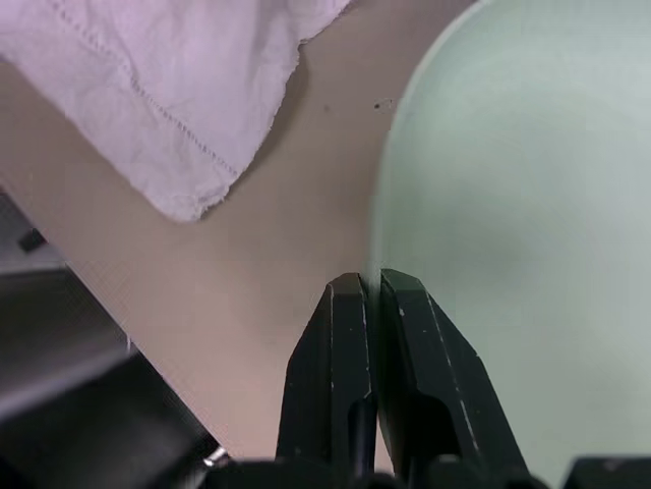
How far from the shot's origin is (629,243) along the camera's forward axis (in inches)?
5.25

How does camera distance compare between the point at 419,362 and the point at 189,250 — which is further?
the point at 189,250

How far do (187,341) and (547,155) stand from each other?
0.430 feet

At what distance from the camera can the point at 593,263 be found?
0.13 meters

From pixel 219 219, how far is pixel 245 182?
15mm

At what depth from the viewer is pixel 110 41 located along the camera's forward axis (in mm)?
126

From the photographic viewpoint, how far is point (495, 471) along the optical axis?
5.4 cm

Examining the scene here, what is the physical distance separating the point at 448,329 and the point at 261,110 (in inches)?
3.84

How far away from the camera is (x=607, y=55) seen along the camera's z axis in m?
0.13

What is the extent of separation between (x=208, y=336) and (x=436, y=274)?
7.3 cm

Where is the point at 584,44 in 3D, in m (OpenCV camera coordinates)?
(0.086, -0.065, 0.130)

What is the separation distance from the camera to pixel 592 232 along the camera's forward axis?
0.13 meters

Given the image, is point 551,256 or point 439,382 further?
point 551,256

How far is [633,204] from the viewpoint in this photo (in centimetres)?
13.6

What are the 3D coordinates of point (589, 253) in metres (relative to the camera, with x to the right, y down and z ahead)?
(0.088, 0.003, 0.130)

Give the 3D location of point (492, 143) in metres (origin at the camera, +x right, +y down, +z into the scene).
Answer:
(0.054, -0.032, 0.126)

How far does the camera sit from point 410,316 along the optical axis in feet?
0.24

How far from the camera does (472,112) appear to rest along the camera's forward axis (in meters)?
0.12

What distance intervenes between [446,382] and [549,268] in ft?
0.27

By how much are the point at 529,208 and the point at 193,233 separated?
10.8 cm
